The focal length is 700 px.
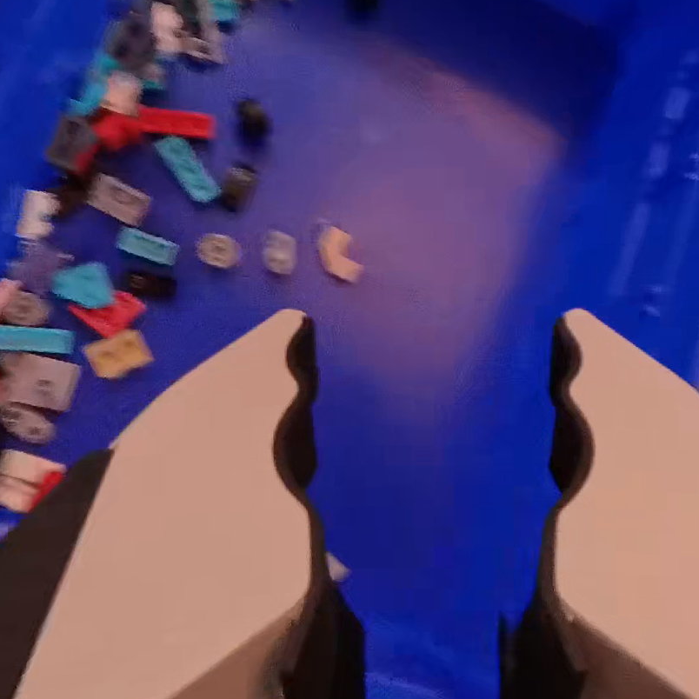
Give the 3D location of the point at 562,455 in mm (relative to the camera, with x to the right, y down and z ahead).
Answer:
(33, 16, 102)

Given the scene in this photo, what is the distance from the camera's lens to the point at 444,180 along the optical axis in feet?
0.91

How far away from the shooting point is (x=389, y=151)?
0.905 ft

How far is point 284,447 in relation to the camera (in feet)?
0.31

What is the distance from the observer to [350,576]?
0.850 feet

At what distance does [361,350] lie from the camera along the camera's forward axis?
26.8cm

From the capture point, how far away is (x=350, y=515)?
0.857 ft

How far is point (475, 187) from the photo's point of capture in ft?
0.92

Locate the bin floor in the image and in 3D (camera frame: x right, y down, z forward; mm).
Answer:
[253, 121], at (-31, -80, 255)

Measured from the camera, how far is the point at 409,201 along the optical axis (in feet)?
0.90
